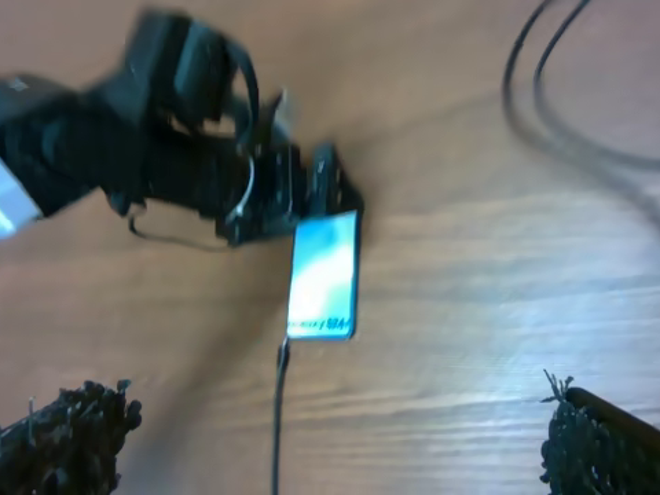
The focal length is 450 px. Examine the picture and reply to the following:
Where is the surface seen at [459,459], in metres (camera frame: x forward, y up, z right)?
(0.347, -0.167, 0.102)

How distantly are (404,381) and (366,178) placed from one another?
0.203m

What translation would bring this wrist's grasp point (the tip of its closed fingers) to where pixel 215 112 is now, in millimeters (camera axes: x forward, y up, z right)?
(218, 129, -82)

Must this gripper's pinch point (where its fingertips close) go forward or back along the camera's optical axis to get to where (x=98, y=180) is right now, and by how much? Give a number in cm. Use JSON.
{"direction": "forward", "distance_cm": 17.2}

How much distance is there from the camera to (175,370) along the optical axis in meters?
0.527

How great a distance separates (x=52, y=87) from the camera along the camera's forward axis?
25.3 centimetres

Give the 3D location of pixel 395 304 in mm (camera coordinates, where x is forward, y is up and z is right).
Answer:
(408, -52, 60)

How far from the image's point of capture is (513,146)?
38.8cm

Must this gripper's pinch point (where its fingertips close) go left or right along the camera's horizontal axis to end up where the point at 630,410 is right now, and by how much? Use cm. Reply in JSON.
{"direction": "right", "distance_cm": 20.5}

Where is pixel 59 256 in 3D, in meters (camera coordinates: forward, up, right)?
(0.716, -0.014, -0.428)

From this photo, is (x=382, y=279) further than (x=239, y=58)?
Yes

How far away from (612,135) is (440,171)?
0.464ft

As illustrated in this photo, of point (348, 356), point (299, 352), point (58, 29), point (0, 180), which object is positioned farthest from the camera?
point (58, 29)

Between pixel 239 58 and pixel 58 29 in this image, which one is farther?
pixel 58 29

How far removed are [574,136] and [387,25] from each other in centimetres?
24.6

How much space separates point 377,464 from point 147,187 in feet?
0.946

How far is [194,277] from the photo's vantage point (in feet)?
1.801

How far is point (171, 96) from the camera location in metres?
0.290

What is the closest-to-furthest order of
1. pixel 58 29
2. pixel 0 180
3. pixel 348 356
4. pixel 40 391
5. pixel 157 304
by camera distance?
1. pixel 0 180
2. pixel 348 356
3. pixel 157 304
4. pixel 40 391
5. pixel 58 29

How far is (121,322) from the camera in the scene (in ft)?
1.962

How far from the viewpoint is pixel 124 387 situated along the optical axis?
55.8 centimetres

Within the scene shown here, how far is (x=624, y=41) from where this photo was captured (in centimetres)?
36.1

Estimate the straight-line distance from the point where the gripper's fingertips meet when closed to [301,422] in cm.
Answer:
35.8

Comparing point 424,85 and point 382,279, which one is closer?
point 382,279

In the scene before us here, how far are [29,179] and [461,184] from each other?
32.5 centimetres

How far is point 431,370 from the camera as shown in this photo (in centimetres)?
37.6

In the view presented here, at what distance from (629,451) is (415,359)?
1.058 feet
